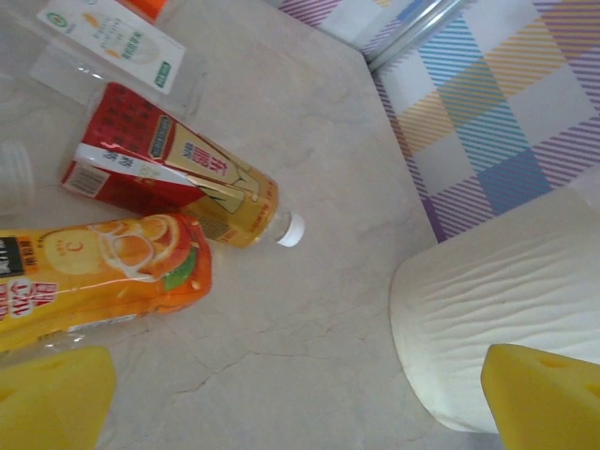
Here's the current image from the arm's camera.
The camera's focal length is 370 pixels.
Estimate the distance that separates the red bottle seen at <159, 173> and the point at <261, 161>. Answer in a sentence.
Answer: The segment joining the red bottle seen at <159, 173> and the point at <261, 161> has a length of 17.0 centimeters.
Estimate the distance that separates the point at <551, 335> and the point at <444, 357>. Answer in a sentence.
Answer: The segment joining the point at <551, 335> and the point at <444, 357> has a length of 10.1 centimeters.
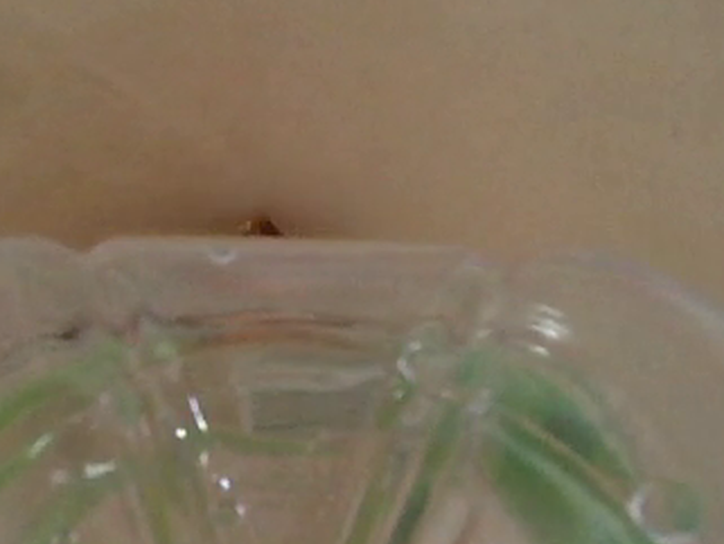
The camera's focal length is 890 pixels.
Estimate the distance that separates the point at <598, 55> and the point at <323, 93>. Answer in a sentence.
Answer: The segment joining the point at <598, 55> and the point at <323, 93> has a length of 6.2 centimeters.
Estimate the distance that separates the point at <551, 86> and the point at <409, 32>. Answer in a sentence.
Answer: The segment joining the point at <551, 86> and the point at <409, 32> has a length of 3.4 centimeters.
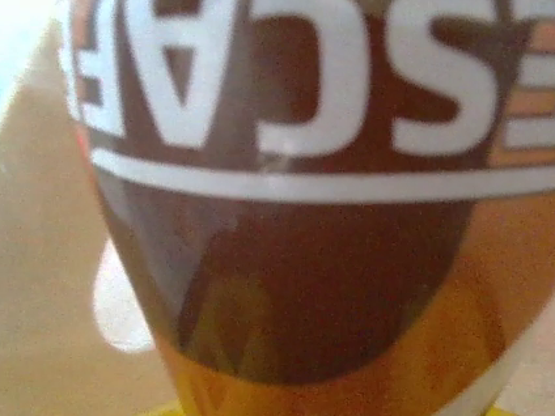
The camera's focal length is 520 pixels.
Estimate the distance that separates the point at <326, 15> and the point at <360, 280>. Answer in a sentence.
Answer: The segment joining the point at <326, 15> and the point at <360, 280> has a length of 2.4 centimeters.
Estimate the distance that separates the point at <255, 291> and the brown-label bottle seen at <352, 174>. Answer in a sentence.
Answer: The segment joining the point at <255, 291> and the brown-label bottle seen at <352, 174> has a length of 1.5 centimeters.
